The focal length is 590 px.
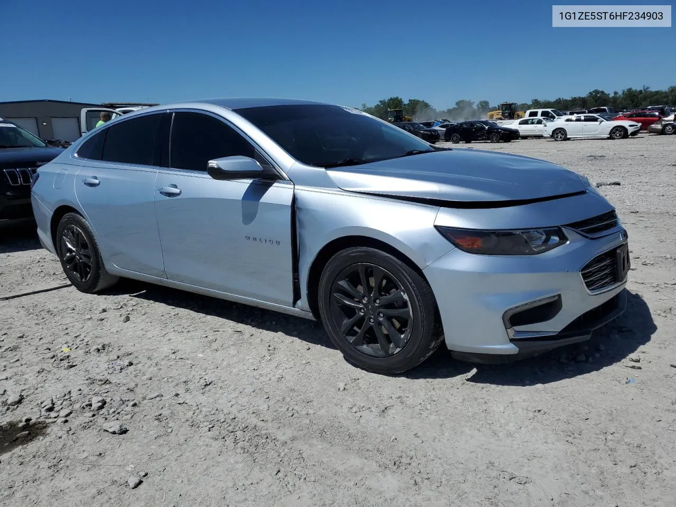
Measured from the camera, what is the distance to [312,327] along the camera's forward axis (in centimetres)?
434

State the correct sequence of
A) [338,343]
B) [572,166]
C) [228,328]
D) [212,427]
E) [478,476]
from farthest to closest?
[572,166] > [228,328] > [338,343] > [212,427] > [478,476]

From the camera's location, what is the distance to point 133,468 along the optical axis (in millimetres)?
2689

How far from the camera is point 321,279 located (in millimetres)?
3568

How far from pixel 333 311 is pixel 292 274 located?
0.36 metres

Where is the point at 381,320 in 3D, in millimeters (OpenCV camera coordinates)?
(247, 383, 3381)

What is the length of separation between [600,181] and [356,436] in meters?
9.74

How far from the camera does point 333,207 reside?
344cm

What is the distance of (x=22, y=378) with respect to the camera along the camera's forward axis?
3707 millimetres

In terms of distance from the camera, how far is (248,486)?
8.29ft

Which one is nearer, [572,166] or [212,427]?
[212,427]

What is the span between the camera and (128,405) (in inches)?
129

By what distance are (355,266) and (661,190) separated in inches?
324

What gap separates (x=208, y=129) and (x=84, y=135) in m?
1.90

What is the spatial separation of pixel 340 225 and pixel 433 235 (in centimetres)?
58

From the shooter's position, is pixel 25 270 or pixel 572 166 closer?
pixel 25 270

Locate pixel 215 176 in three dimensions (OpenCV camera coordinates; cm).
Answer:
(-77, -49, 371)

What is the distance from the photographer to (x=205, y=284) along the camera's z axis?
13.9 feet

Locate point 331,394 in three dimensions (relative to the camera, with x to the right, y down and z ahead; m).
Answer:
(-0.03, 0.79, 3.31)

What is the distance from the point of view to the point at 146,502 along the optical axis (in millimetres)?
2445

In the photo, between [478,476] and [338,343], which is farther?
[338,343]

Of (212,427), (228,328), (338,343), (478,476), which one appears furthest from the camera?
(228,328)

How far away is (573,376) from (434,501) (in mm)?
1367
